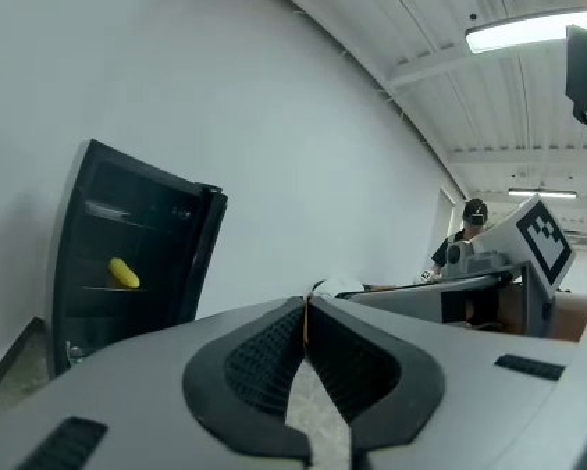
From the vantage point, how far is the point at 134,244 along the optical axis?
2.470 feet

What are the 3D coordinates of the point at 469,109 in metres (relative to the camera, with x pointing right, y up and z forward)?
(2.070, 1.376, 1.689)

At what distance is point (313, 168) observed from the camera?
157.4cm

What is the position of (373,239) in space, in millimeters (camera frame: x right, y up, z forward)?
(829, -68, 2119)

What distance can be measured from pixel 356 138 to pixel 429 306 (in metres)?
1.960

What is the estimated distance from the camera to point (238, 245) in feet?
4.539

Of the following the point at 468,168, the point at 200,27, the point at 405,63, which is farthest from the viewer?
the point at 468,168

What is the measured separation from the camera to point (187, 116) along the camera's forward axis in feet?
3.418

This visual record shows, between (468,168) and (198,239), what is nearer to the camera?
(198,239)

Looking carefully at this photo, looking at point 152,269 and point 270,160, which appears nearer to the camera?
point 152,269

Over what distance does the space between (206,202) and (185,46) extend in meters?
1.145

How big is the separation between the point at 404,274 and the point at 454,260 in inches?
110.91

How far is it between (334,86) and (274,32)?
69.0cm

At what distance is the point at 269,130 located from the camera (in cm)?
132.3

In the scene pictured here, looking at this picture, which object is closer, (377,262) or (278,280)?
(278,280)

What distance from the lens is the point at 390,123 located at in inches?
78.31

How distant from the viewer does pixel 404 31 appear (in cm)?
116.0

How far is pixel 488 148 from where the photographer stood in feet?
6.970

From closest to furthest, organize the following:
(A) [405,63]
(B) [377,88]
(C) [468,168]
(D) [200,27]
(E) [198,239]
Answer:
(E) [198,239] → (D) [200,27] → (A) [405,63] → (B) [377,88] → (C) [468,168]

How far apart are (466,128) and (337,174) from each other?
209.3 centimetres

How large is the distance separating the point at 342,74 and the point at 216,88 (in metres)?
1.206

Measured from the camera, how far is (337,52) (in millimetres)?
1466

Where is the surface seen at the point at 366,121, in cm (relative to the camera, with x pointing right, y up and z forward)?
(72.3, 110.0, 178.8)
